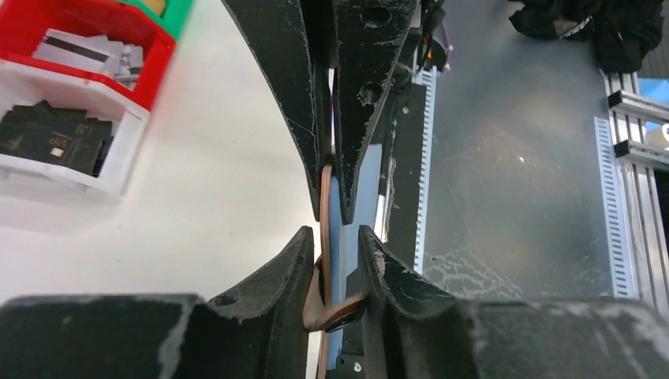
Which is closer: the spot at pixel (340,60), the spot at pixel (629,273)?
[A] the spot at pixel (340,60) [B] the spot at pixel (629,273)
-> A
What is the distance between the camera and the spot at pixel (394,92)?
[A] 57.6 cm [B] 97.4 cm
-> A
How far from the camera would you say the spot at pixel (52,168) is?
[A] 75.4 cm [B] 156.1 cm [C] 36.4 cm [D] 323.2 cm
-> C
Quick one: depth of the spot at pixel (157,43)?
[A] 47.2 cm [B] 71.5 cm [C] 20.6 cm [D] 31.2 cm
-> A
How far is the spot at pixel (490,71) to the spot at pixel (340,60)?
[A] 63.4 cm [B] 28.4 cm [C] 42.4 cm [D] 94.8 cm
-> A
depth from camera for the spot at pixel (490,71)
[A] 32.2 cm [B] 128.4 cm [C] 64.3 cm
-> C
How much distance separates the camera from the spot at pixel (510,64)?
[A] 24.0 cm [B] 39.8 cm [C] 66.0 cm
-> C
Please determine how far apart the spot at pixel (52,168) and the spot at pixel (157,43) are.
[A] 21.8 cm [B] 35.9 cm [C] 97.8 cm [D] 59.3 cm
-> A
